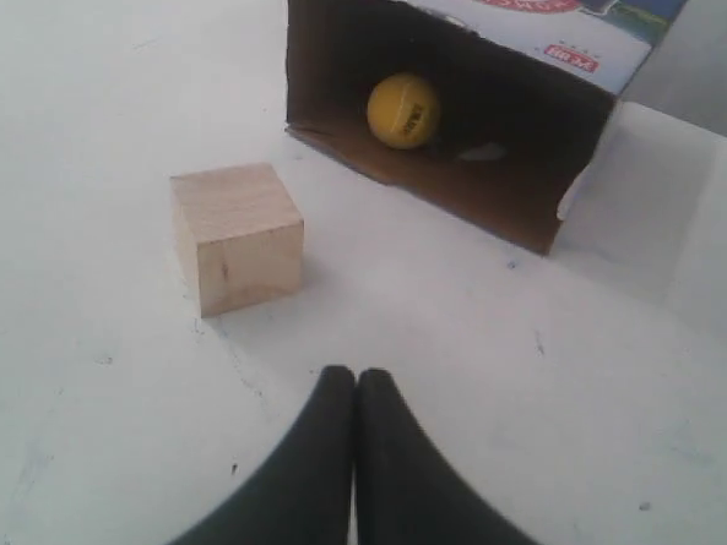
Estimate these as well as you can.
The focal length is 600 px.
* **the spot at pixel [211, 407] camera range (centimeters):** 31.7
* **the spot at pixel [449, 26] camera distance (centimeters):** 36.9
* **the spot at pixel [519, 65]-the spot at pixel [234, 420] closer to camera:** spot at pixel [234, 420]
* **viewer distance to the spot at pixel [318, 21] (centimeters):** 45.3
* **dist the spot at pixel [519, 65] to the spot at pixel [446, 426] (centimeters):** 21.7
